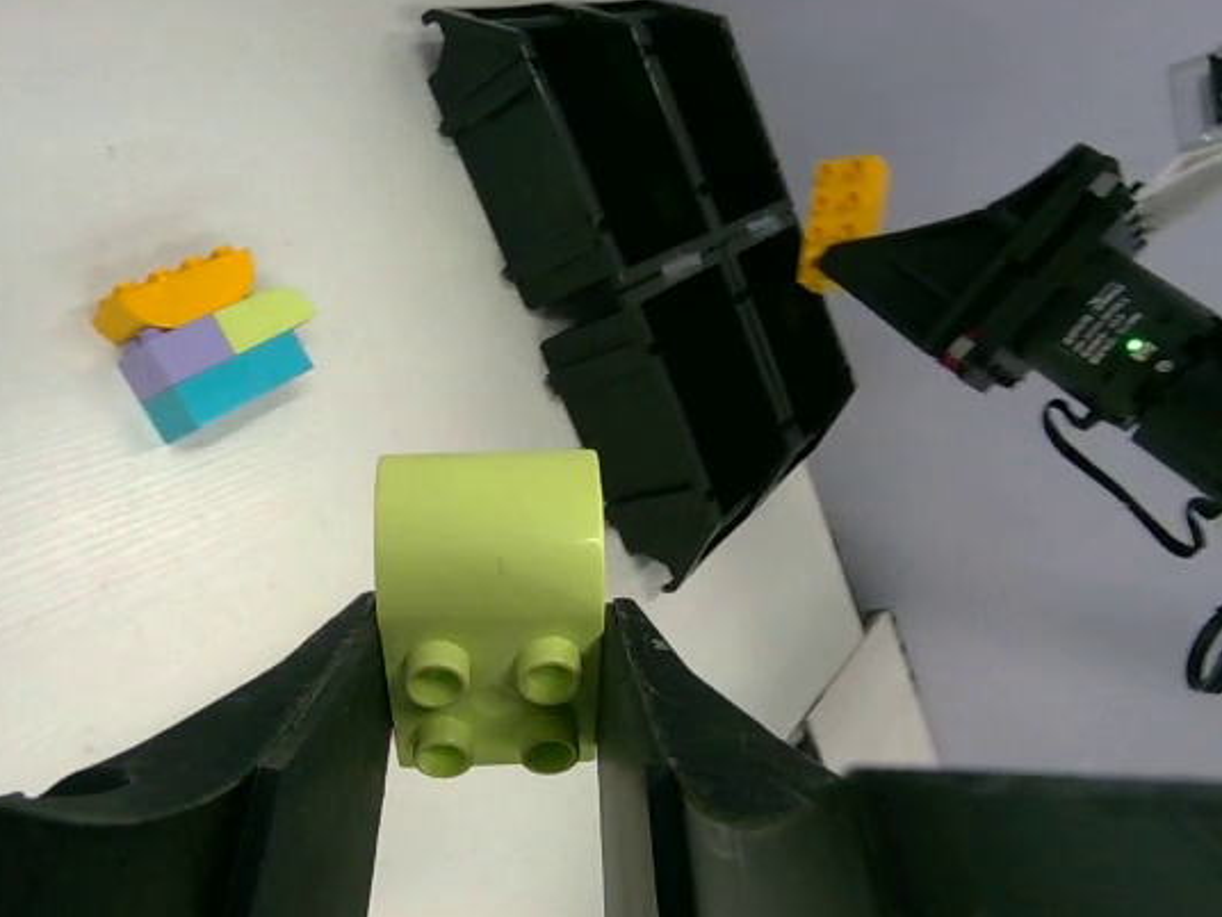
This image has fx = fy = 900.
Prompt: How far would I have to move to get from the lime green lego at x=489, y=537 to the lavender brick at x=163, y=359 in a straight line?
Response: Approx. 26.7 centimetres.

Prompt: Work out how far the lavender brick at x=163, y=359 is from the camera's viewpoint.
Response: Approx. 34.1 centimetres.

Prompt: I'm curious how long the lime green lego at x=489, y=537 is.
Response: Approx. 4.6 centimetres.

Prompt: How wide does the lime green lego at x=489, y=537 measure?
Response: Approx. 3.0 centimetres.

